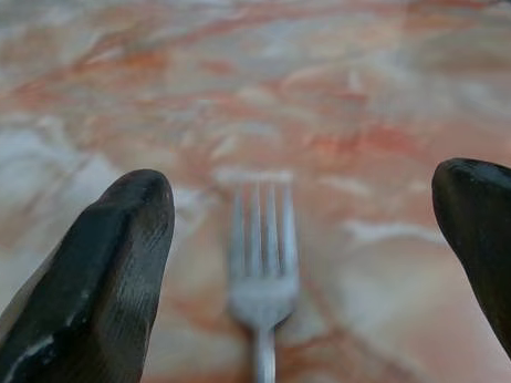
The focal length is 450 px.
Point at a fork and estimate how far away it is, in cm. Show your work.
Position in the image: (261, 269)
Edge pixels: (228, 295), (298, 295)
Size in the image = 298 - 228 = 70 px
Real size: about 2.3 cm
Depth = focal length * real size / size in the image = 450 * 2.3 / 70 = 14.8 cm
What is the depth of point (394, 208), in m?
0.188
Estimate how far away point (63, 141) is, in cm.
23.2
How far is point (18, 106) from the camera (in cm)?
26.2
